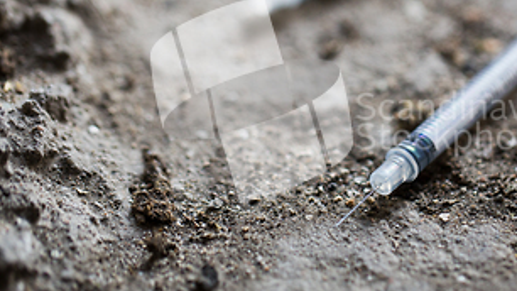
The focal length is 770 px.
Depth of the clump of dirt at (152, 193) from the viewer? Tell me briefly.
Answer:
Estimated at 0.14m.
